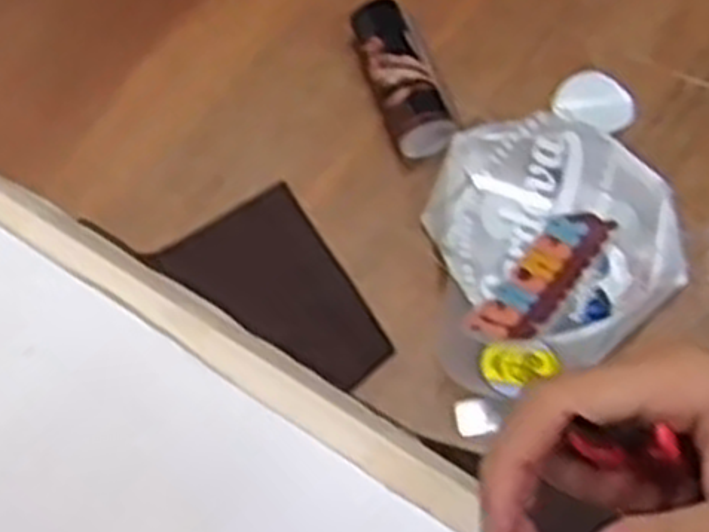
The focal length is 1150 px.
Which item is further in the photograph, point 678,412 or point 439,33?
point 439,33

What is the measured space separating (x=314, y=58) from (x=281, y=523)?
46.3 cm

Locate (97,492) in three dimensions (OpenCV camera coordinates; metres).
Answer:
(-0.151, 0.133, 0.679)

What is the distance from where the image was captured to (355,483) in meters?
0.675

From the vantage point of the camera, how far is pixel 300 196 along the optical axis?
94.3 cm

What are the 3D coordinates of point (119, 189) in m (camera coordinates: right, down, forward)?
(-0.191, -0.062, 0.944)

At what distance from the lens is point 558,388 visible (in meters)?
0.337

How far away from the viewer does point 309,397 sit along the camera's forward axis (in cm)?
70.1

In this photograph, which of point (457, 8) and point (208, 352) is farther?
point (457, 8)

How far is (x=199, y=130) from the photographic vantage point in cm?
96.4

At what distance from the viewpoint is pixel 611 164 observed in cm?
89.4

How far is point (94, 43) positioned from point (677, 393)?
0.767m

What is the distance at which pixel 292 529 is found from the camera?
0.667 m

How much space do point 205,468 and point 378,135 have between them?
37.6cm

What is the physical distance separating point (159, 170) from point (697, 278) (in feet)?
1.437

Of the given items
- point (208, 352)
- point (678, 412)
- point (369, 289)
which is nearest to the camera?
point (678, 412)

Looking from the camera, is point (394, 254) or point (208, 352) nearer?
point (208, 352)

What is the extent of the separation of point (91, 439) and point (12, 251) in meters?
0.140

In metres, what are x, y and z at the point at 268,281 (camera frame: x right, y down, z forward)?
(-0.068, 0.013, 0.911)

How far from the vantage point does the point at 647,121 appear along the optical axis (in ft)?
3.097

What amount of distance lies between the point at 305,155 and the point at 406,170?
0.085 metres

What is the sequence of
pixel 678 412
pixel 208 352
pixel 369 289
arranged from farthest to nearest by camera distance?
pixel 369 289 > pixel 208 352 > pixel 678 412

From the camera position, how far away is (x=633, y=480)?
366 millimetres
